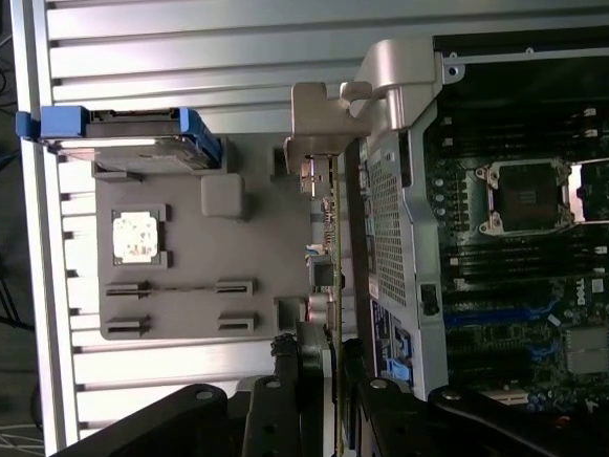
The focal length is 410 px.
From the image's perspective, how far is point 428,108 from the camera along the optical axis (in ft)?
0.91

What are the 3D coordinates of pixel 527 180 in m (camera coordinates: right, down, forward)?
(0.224, -0.048, 0.416)

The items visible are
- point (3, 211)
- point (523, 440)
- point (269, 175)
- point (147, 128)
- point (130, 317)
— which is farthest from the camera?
point (3, 211)

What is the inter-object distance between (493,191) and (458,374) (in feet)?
0.61

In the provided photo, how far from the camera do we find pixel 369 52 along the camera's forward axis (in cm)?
27.7

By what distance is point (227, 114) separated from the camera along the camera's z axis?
0.43 m

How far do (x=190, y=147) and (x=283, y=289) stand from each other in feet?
0.61

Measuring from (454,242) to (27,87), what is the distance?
46.7cm

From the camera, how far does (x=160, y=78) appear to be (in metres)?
0.43

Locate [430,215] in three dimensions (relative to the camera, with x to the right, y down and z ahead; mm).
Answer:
(81, -8, 267)

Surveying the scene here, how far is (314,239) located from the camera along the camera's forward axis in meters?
0.43

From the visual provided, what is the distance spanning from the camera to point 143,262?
40.3 cm

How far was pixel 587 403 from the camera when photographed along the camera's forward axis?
16.58 inches

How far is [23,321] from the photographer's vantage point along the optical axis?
1211 millimetres

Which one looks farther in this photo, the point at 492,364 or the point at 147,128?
the point at 492,364

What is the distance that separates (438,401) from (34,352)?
1470 mm

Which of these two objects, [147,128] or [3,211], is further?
[3,211]

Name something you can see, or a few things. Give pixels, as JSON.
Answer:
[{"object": "gpu", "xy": [329, 238]}]
